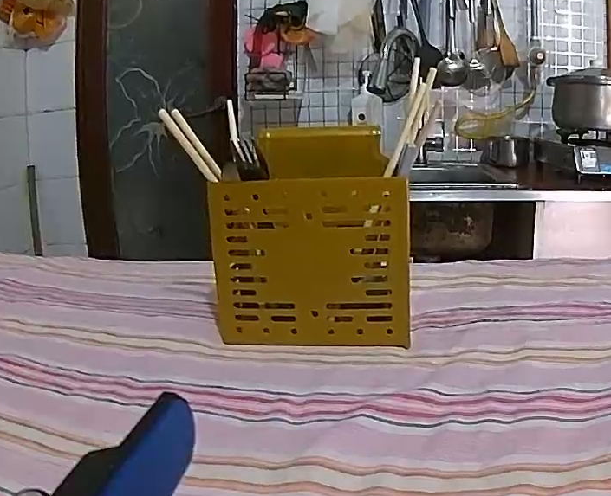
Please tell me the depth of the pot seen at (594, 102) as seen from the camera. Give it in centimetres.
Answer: Approx. 117.4 cm
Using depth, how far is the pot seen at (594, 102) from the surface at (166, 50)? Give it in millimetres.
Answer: Approx. 1367 mm
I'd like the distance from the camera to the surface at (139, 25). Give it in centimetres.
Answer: Approx. 171.1 cm
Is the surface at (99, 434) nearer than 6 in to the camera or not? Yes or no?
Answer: No
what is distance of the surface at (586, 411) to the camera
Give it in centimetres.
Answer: Approx. 27.8 cm
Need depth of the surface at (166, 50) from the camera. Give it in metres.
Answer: Approx. 1.719 m
